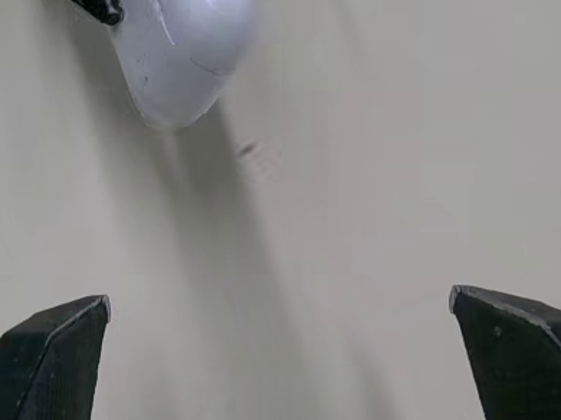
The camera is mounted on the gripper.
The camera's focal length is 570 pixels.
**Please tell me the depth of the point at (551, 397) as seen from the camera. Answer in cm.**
It's about 7 cm away.

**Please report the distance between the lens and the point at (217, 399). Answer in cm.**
I'd say 18 cm.

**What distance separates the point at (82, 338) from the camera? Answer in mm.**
I'd say 85 mm.

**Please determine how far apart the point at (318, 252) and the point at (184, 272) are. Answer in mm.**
Best guess: 52 mm.

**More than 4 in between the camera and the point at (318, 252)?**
yes

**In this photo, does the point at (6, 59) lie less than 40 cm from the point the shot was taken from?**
yes

